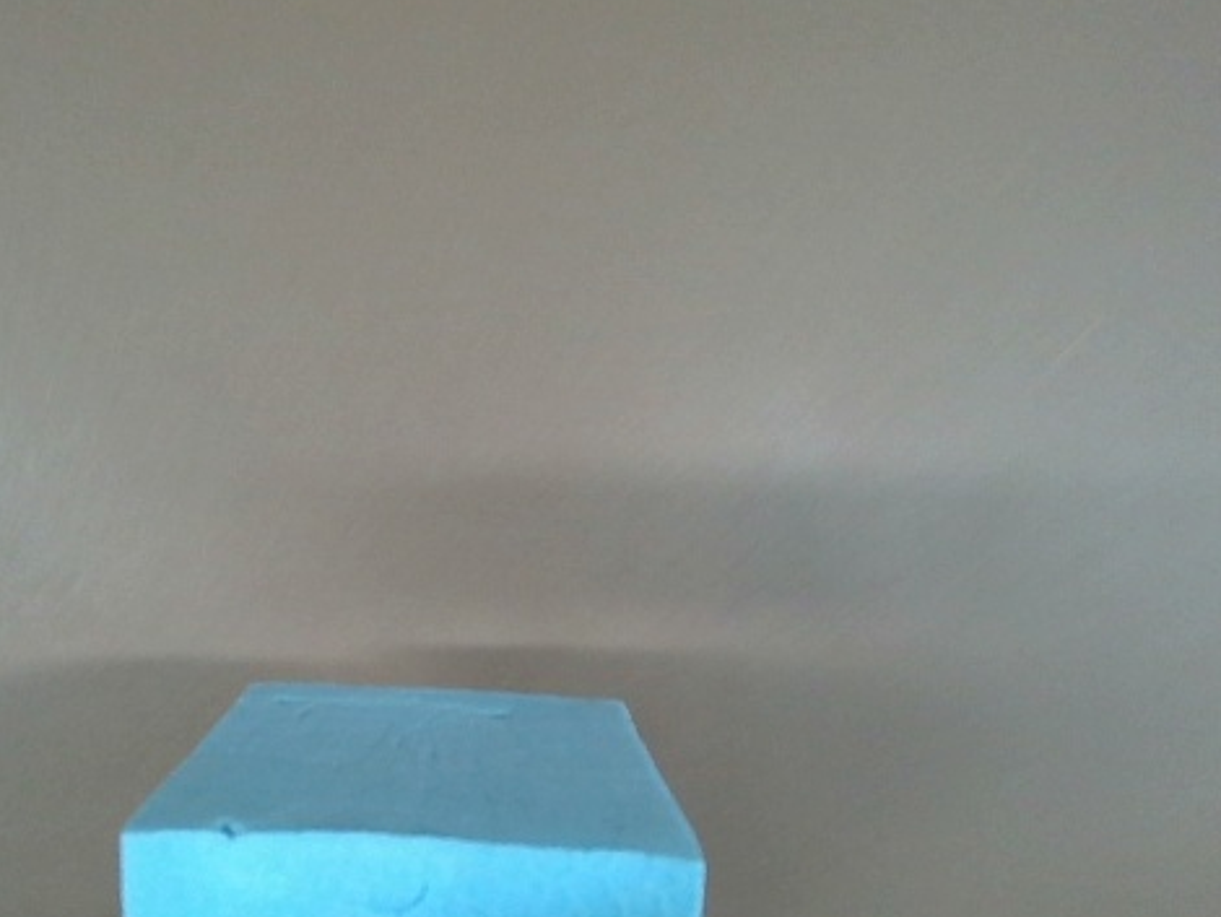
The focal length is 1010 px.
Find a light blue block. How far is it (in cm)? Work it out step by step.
Position in the image: (453, 868)
Endpoints: (123, 867), (702, 874)
Size in the image = √((702 - 123)² + (874 - 867)²) = 579 px
Real size ≈ 5.8 cm
Depth = focal length × real size / size in the image = 1010 × 5.8 / 579 = 10.1 cm
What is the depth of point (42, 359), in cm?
21.2
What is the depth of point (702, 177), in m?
0.230
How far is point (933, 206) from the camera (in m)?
0.238
